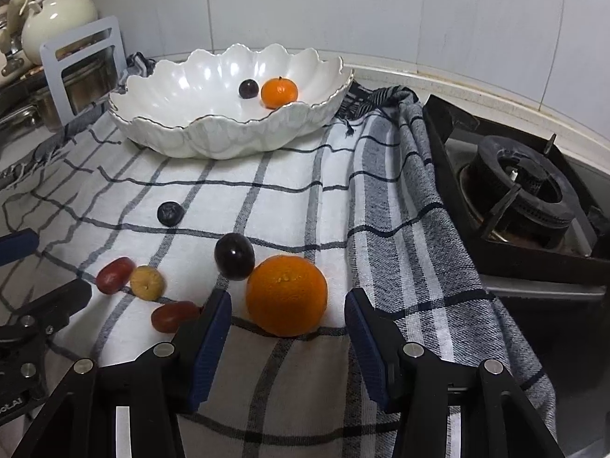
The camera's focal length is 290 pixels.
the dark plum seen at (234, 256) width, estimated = 26 mm.
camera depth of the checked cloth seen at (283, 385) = 132 mm.
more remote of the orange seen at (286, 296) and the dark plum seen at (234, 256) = The dark plum.
